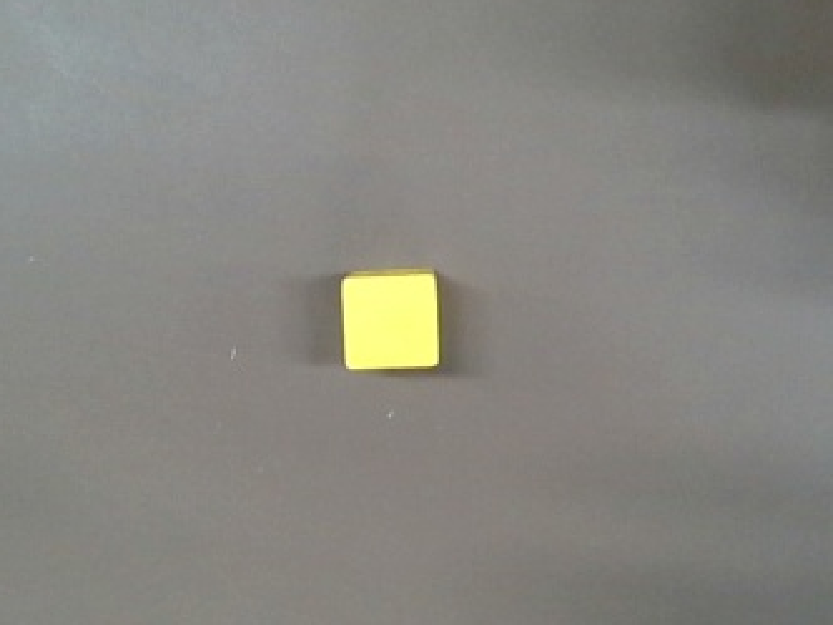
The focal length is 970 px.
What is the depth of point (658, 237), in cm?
55.0
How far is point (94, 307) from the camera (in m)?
0.573
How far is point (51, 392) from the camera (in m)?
0.580
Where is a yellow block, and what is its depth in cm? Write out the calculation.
Position in the image: (390, 307)
Edge pixels: (388, 273), (393, 368)
Size in the image = √((393 − 388)² + (368 − 273)²) = 95 px
True size ≈ 5.1 cm
Distance = focal length × true size / size in the image = 970 × 5.1 / 95 = 52.1 cm
